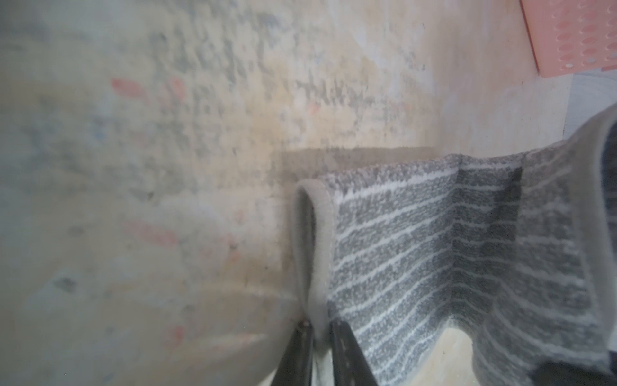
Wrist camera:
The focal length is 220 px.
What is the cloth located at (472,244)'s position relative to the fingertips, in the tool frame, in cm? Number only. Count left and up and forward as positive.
-10.2, +0.2, +5.0
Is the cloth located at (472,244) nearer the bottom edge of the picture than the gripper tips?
no
